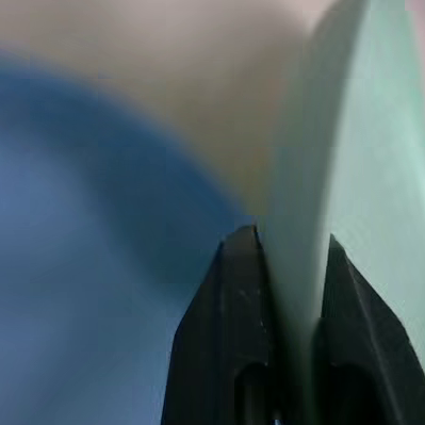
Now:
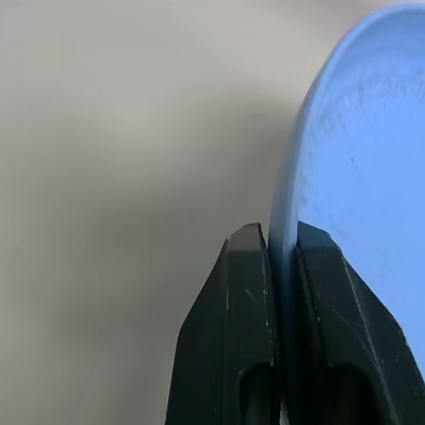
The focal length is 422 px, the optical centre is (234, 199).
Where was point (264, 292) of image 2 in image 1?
on the gripper
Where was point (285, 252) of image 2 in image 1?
on the gripper
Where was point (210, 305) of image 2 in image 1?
on the gripper
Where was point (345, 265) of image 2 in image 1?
on the gripper
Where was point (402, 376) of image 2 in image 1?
on the gripper
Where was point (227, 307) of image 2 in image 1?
on the gripper
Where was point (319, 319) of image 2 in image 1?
on the gripper
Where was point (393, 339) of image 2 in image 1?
on the gripper
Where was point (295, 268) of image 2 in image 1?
on the gripper
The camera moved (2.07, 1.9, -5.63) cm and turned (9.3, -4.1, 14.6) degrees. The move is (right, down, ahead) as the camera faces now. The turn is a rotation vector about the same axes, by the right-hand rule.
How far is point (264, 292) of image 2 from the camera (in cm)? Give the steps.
Match in image 1: it moves with the camera, so can't triangulate
Depth by eye ≈ 6.9 cm
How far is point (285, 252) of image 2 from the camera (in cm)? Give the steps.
Match in image 1: it moves with the camera, so can't triangulate
Depth by eye ≈ 8.0 cm
